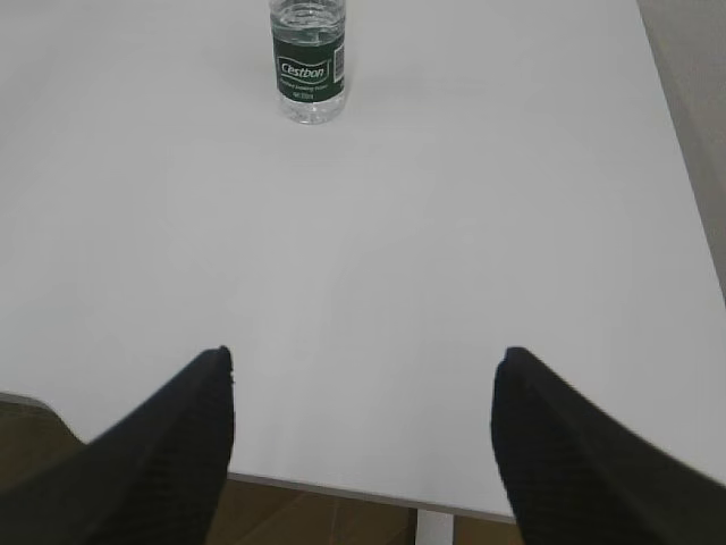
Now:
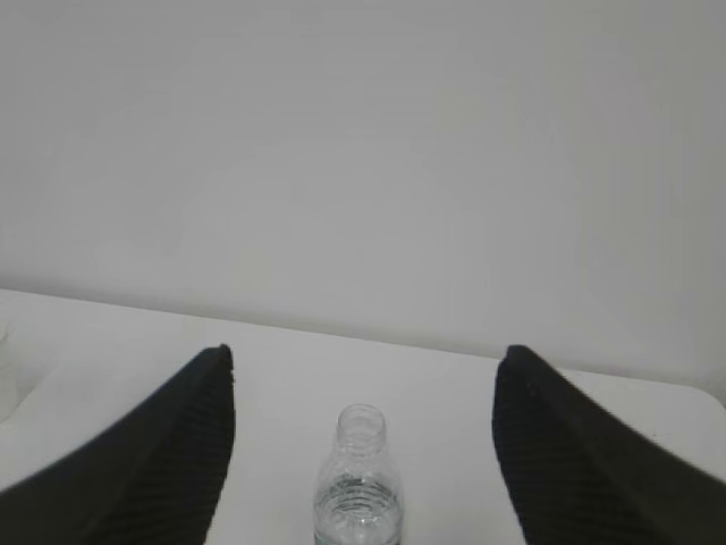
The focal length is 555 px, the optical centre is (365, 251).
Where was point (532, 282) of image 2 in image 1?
out of view
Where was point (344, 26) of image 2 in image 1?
out of view
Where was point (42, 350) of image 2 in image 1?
out of view
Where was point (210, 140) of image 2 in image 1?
out of view
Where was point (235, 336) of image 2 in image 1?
out of view
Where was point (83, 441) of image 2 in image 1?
[55, 20]
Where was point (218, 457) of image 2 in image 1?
on the gripper
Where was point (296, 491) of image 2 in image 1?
[257, 52]
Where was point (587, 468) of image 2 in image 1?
on the gripper
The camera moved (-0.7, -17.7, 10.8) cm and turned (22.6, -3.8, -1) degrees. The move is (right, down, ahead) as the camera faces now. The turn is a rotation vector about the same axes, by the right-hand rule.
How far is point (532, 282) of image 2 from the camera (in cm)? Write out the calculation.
In image 1: out of view, so can't triangulate
Estimated depth ~ 58.9 cm
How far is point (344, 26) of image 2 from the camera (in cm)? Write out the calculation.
In image 1: out of view, so can't triangulate
Estimated depth ~ 48.8 cm
